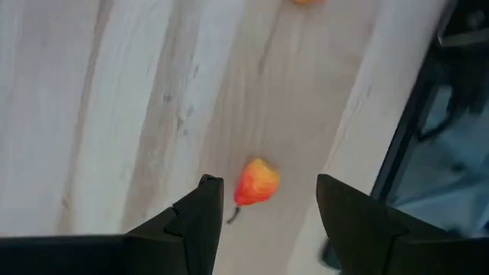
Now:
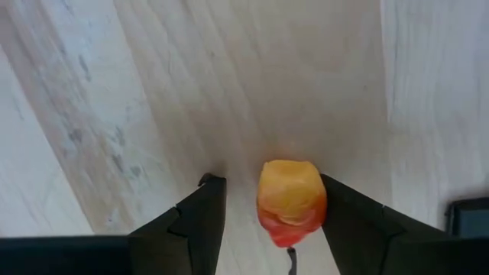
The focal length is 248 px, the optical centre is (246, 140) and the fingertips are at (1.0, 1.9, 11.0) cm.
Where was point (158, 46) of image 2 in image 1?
[237, 78]
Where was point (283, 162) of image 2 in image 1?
[261, 165]
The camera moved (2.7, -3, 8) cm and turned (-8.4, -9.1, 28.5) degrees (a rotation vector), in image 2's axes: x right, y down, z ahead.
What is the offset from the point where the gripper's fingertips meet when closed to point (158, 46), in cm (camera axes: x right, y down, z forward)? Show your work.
Same point in image 1: (237, 78)
Lens distortion: small
Corrected for the turn = (237, 78) rotated by (8.4, 9.1, -28.5) degrees = (236, 42)
Shift in x = 236 - 158 = 78 px
Pixels from centre = 236 - 246 = -10 px
Depth = (focal length * move right - pixels from centre * move ahead) / shift = (248 * 2.7 - (-10) * 8) / 78 = (669.6 - (-80)) / 78 = 749.6 / 78 = 9.6 cm
Right of the camera = (x - centre x) * depth / focal length = (158 - 246) * 9.6 / 248 = -3.4 cm
Down from the camera = (y - centre y) * depth / focal length = (46 - 140) * 9.6 / 248 = -3.6 cm
Offset = (right, down, depth) - fingertips = (-3.4, -3.6, 9.6) - (1.0, 1.9, 11.0) = (-4.4, -5.5, -1.4) cm
Is that point where the fingertips would close? no
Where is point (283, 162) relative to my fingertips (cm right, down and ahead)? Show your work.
Same point in image 1: (261, 165)
Lens distortion: small
Corrected for the turn = (261, 165) rotated by (8.4, 9.1, -28.5) degrees = (301, 110)
Shift in y = 110 - 162 = -52 px
Pixels from centre = 110 - 140 = -30 px
Depth = (focal length * move down - pixels from centre * move ahead) / shift = (248 * (-3) - (-30) * 8) / (-52) = (-744 - (-240)) / (-52) = -504 / (-52) = 9.7 cm
Right of the camera = (x - centre x) * depth / focal length = (283 - 246) * 9.7 / 248 = 1.4 cm
Down from the camera = (y - centre y) * depth / focal length = (162 - 140) * 9.7 / 248 = 0.9 cm
Offset = (right, down, depth) - fingertips = (1.4, 0.9, 9.7) - (1.0, 1.9, 11.0) = (0.4, -1.0, -1.3) cm
Is that point where the fingertips would close? maybe
